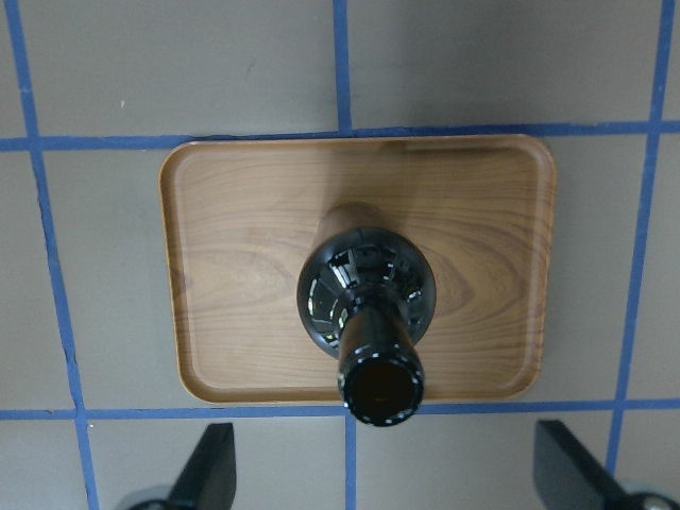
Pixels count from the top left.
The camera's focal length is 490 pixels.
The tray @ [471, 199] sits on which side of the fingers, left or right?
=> Right, as far as I can tell.
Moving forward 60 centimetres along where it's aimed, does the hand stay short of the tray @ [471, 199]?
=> Nope.
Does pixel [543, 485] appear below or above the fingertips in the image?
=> In the image, pixel [543, 485] is below the fingertips.
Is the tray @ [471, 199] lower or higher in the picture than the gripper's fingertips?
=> In the picture, the tray @ [471, 199] appears higher than the gripper's fingertips.
